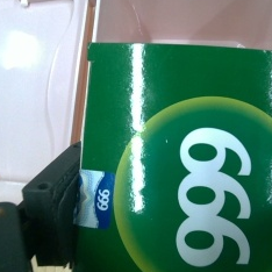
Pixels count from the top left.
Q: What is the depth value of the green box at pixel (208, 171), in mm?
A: 71 millimeters
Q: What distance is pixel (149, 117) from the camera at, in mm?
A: 76 millimeters
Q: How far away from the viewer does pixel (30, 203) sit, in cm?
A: 7 centimeters
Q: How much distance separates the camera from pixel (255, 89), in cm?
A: 7 centimeters
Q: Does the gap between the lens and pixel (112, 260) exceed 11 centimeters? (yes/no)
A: no
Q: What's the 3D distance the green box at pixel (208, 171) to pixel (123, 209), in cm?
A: 3 centimeters
